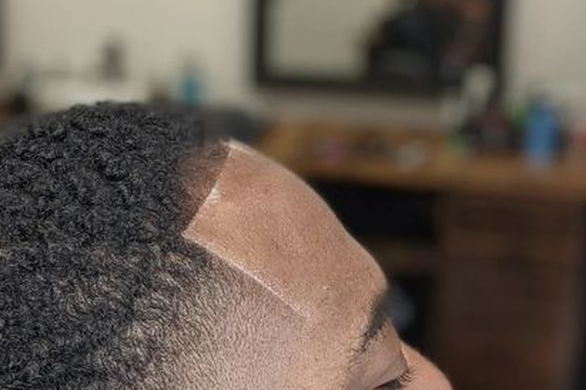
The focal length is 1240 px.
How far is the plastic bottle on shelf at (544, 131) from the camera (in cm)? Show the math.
Opposite edges: (545, 98), (538, 165)
Physical size ≈ 17.8 cm
Size in pixels = √((545 - 538)² + (165 - 98)²) = 67 px
Depth = focal length · physical size / size in pixels = 1240 · 17.8 / 67 = 329.4 cm
